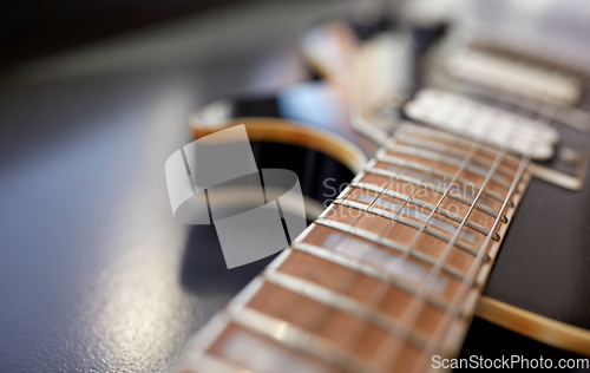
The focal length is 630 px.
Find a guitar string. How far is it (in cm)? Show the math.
Pixel: (388, 223)
Edges: (322, 318), (447, 150)
Span in the image = sqrt((447 - 322)^2 + (318 - 150)^2) = 209 px
True span ≈ 6.7 cm
Depth = focal length * true span / span in the image = 630 * 6.7 / 209 = 20.2 cm
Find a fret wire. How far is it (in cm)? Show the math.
Pixel: (341, 303)
Edges: (266, 270), (438, 348)
Span in the image = sqrt((438 - 266)^2 + (348 - 270)^2) = 189 px
True span ≈ 5.4 cm
Depth = focal length * true span / span in the image = 630 * 5.4 / 189 = 18.0 cm
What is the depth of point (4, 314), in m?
0.233
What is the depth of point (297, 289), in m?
0.183
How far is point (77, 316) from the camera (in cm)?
23.6
